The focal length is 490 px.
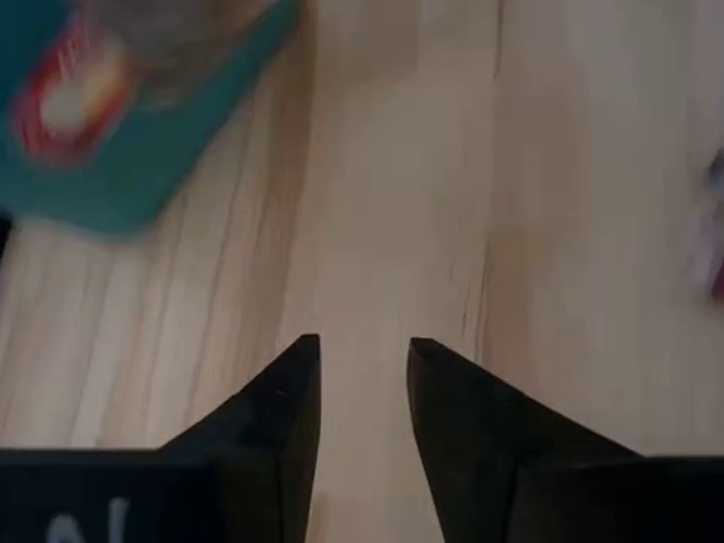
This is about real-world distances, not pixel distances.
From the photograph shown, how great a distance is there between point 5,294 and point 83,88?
0.186 metres

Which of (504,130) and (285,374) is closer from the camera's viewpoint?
(285,374)

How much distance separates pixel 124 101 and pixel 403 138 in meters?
0.169

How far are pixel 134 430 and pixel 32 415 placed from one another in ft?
0.304

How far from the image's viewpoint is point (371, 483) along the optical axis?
0.232 m

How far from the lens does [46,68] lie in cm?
29.1

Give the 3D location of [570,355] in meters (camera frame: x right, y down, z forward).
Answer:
(0.092, 0.037, 0.222)

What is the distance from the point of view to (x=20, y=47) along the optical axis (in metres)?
0.345

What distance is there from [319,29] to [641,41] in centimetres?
19.6

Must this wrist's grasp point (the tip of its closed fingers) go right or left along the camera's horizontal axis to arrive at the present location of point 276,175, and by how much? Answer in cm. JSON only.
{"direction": "left", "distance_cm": 5.7}

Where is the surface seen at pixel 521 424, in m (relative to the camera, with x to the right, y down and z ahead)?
(0.021, 0.021, 0.067)

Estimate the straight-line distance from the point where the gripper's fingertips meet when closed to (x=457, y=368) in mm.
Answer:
27

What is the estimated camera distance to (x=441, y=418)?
84mm

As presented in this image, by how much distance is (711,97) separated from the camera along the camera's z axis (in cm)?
23.8

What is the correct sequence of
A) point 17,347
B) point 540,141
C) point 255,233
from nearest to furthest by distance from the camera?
point 540,141 → point 255,233 → point 17,347

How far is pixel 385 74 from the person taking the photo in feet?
1.002

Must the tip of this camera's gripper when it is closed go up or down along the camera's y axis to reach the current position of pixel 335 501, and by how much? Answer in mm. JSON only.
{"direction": "down", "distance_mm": 91}

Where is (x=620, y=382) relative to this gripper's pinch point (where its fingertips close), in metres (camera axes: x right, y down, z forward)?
(0.107, 0.027, 0.104)

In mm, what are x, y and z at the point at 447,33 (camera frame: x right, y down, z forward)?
(51, -143, 299)

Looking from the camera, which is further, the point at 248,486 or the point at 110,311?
the point at 110,311

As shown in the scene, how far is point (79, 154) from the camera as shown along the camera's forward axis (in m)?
0.280

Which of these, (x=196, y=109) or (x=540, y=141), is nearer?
(x=540, y=141)

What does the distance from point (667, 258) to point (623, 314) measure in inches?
1.23

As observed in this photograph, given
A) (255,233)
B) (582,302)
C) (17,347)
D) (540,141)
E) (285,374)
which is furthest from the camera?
(17,347)

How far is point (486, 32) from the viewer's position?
29.0 cm

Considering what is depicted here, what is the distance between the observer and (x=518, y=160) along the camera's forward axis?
0.260 metres

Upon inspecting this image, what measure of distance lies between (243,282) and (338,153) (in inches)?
3.85
